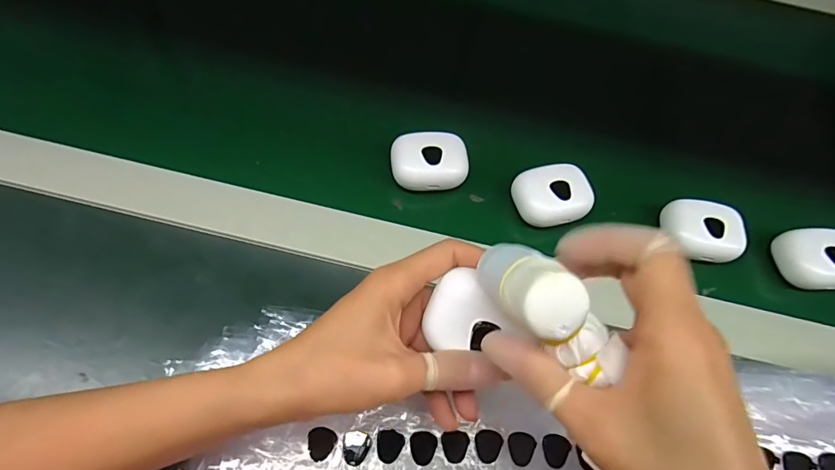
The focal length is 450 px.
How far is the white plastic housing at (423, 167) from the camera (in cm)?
35.0
